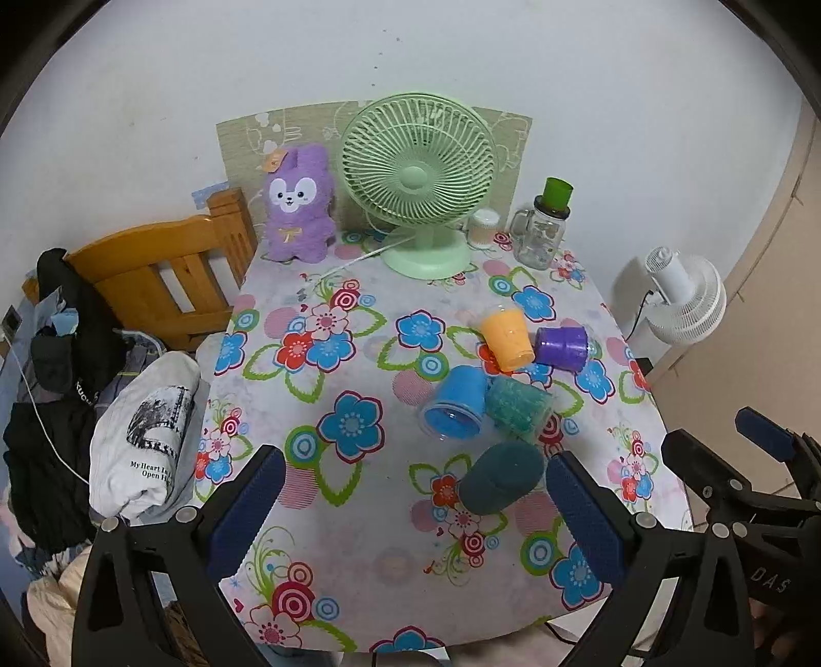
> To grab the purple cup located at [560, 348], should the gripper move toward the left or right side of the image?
right
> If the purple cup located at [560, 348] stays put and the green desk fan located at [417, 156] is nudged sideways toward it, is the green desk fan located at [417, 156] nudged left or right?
right
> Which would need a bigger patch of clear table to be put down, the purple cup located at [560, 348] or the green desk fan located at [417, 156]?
the green desk fan
